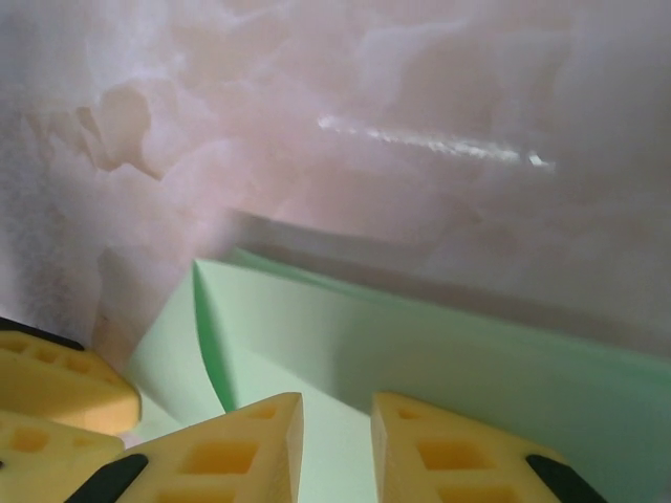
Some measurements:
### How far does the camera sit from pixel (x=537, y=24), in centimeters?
7 cm

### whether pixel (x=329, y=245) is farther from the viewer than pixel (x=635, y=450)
yes

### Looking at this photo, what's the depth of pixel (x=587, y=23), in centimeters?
6 cm

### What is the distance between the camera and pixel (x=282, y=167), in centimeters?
10 cm

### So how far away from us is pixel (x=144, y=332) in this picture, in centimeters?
15 cm

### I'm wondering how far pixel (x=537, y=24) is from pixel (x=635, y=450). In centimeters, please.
7 cm

